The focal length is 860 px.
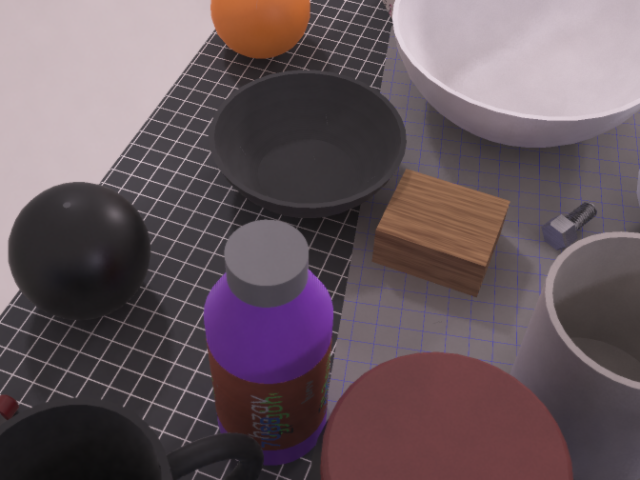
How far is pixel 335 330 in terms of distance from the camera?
1.412 feet

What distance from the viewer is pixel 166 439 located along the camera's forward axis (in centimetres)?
39.1

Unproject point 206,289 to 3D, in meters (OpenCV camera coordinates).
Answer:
(-0.059, 0.025, 0.445)

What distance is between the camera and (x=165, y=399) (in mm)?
403

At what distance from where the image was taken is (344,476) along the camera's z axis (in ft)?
0.903

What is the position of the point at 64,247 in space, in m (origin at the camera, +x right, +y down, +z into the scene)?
(-0.114, 0.003, 0.382)

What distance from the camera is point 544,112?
1.736 feet

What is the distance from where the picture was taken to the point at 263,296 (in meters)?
0.301

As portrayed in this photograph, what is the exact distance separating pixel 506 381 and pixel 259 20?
30.4 centimetres

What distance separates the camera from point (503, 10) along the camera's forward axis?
564 millimetres

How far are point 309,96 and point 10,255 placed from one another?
197 mm

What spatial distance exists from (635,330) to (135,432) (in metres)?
0.236

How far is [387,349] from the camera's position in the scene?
423 millimetres

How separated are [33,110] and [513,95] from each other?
4.450 feet

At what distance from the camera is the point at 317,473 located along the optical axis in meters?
0.294

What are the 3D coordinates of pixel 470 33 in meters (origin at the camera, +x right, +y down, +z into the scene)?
(0.098, -0.134, 0.562)

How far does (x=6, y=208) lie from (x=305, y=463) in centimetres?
128.4
